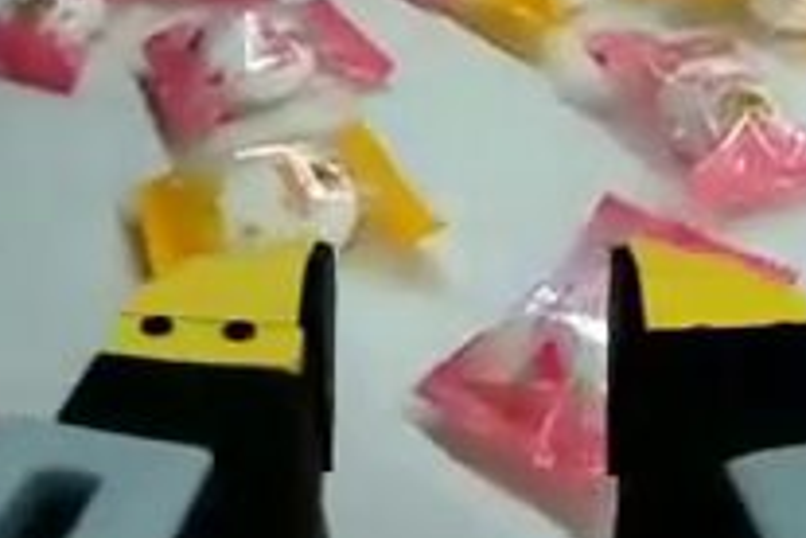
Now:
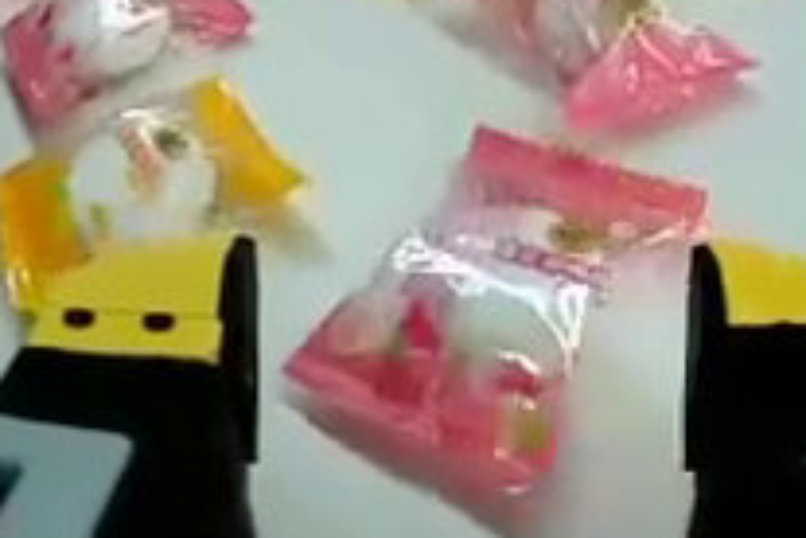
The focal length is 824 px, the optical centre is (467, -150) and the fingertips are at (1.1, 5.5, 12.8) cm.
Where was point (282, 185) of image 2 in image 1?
[422, 228]
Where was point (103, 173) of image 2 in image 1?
[257, 197]
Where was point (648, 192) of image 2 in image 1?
[752, 268]
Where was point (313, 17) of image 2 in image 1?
[450, 74]
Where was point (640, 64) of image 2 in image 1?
[751, 155]
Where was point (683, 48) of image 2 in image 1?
[788, 145]
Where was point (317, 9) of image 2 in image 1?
[454, 67]
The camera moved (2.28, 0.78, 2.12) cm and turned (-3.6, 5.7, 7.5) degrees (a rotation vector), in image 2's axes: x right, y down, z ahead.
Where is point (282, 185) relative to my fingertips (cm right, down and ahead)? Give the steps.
Same point in image 1: (422, 228)
Lens distortion: too large to triangulate
Depth by eye ≈ 16.2 cm
Right of the camera ≈ -3.9 cm
Down from the camera ≈ 7.1 cm
Offset = (right, down, depth) - fingertips = (-3.9, 7.1, 16.2) - (1.1, 5.5, 12.8) = (-5.0, 1.6, 3.4) cm
Between the fingers? no
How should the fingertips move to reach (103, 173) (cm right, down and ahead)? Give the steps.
Same point in image 1: (257, 197)
Lens distortion: too large to triangulate
Depth by eye ≈ 15.6 cm
Right of the camera ≈ -7.9 cm
Down from the camera ≈ 7.0 cm
Offset = (right, down, depth) - fingertips = (-7.9, 7.0, 15.6) - (1.1, 5.5, 12.8) = (-9.0, 1.5, 2.8) cm
Between the fingers? no
